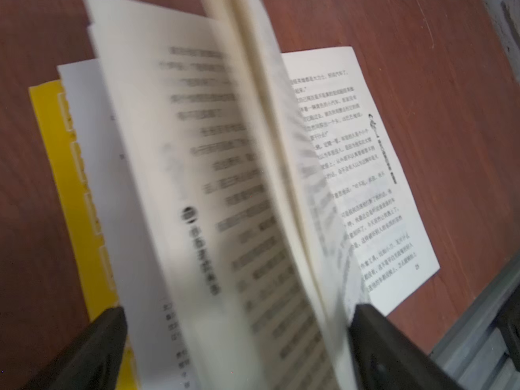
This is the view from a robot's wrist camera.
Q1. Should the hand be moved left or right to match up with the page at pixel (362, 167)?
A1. Right.

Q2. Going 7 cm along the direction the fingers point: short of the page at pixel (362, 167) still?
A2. Yes.

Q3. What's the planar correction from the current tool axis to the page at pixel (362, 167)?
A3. Right: 10.6 cm, down: 2.4 cm.

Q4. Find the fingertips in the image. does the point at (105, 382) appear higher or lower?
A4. Lower.

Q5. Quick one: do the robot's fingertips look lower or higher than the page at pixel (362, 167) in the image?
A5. Lower.

